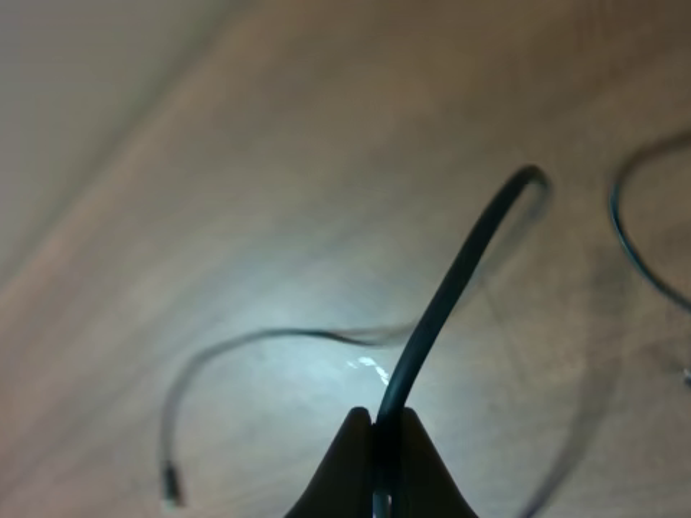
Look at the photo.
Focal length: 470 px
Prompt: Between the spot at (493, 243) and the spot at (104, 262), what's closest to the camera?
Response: the spot at (493, 243)

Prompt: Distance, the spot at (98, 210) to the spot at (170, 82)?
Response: around 17.7 cm

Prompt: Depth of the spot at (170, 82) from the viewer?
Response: around 47.6 cm

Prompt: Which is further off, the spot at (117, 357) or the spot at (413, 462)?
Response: the spot at (117, 357)

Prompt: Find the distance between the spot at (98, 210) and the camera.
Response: around 55.0 cm

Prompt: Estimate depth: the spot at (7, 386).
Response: around 67.2 cm

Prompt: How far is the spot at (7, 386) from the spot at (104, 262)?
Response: around 28.6 cm

